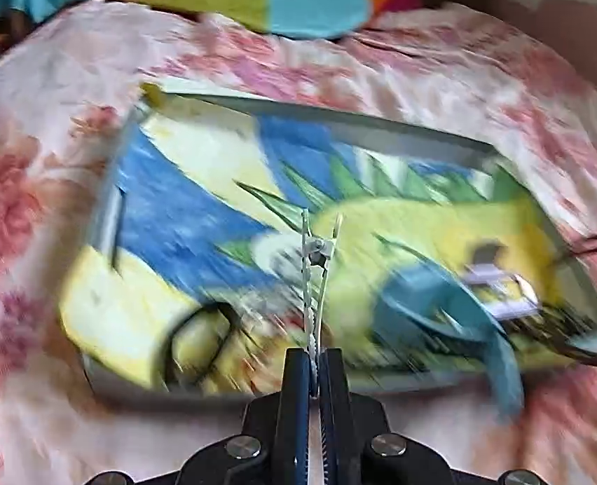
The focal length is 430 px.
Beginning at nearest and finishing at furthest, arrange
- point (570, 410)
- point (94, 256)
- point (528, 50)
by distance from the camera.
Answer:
1. point (94, 256)
2. point (570, 410)
3. point (528, 50)

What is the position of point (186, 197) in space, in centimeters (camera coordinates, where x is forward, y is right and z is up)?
(29.2, -7.8, 3.1)

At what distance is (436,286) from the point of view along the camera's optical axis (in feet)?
0.780

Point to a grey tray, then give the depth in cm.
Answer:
(388,129), 38.9 cm

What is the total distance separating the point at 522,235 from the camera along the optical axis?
0.345 metres

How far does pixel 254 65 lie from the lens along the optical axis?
0.481m

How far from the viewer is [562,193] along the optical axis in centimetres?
48.0

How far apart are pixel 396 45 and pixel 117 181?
1029 mm

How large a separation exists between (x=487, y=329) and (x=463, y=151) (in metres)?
0.253

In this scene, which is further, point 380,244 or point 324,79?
point 324,79

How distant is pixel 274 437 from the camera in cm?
8.0

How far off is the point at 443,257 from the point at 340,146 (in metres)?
0.136

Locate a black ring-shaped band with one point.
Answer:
(193, 345)

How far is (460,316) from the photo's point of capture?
233mm

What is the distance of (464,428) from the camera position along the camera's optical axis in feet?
0.744

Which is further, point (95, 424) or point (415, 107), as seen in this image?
point (415, 107)

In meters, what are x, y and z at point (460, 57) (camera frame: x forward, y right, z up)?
(1.106, 0.465, 0.540)

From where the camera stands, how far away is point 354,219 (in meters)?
0.321

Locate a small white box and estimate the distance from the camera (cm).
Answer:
[494, 282], 26.0 cm

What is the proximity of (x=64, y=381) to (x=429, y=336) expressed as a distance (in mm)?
187
